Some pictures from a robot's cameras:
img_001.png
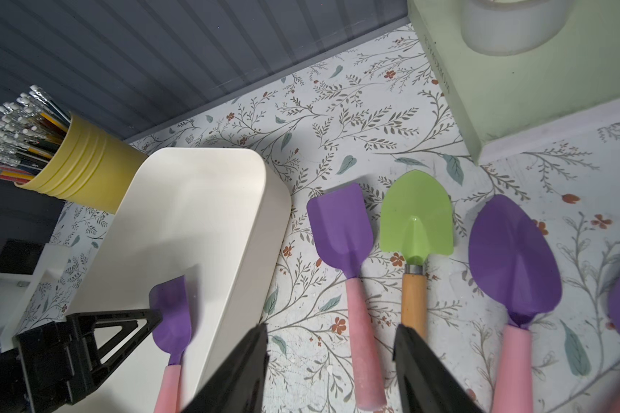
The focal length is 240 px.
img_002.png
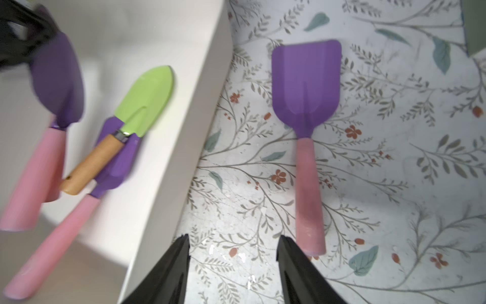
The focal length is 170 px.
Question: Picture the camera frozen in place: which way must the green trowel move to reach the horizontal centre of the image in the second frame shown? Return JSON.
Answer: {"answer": "right"}

